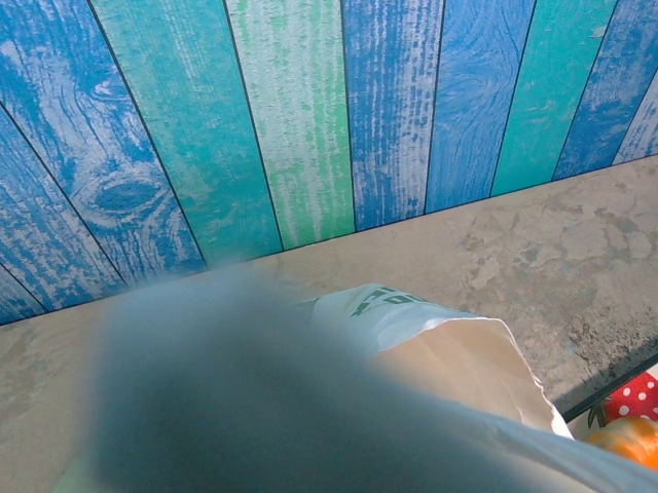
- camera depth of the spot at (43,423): 36.2 cm.
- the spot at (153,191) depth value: 40.5 cm.
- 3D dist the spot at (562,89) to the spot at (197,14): 39.5 cm.
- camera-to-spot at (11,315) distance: 45.8 cm.
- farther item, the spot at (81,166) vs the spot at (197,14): The spot at (81,166).
